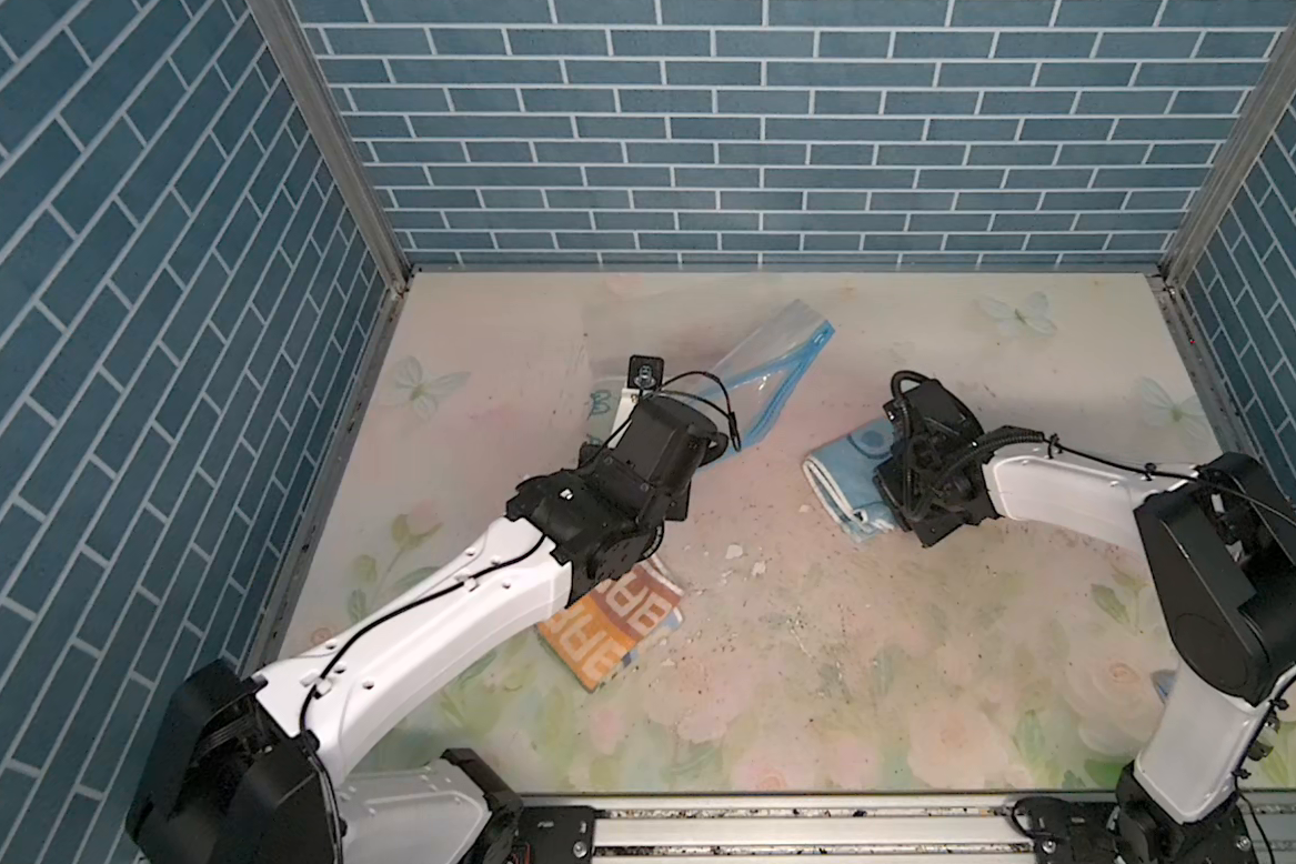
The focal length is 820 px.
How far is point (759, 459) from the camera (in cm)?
102.8
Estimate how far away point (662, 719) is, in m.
0.828
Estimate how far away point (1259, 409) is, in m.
1.081
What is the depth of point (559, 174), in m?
1.135
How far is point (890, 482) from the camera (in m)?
0.882
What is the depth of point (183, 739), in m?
0.413
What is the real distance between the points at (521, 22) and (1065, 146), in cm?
72.1
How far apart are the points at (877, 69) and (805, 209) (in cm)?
24.2
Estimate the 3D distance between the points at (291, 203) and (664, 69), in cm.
48.6
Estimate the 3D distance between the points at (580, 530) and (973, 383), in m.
0.686
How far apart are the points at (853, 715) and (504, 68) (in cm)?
85.0
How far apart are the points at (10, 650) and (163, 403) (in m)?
0.235
